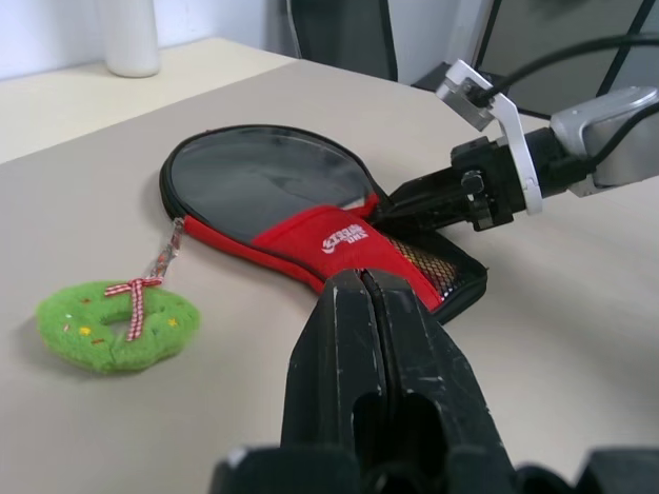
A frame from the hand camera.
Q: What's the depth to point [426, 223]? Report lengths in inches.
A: 12.4 in
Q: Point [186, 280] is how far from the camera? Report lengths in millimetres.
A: 282 mm
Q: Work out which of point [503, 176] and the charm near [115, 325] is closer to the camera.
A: The charm near [115, 325]
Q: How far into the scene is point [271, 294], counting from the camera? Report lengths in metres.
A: 0.281 m
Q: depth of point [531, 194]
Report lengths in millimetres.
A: 267 mm
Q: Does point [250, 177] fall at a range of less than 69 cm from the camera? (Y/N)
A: Y
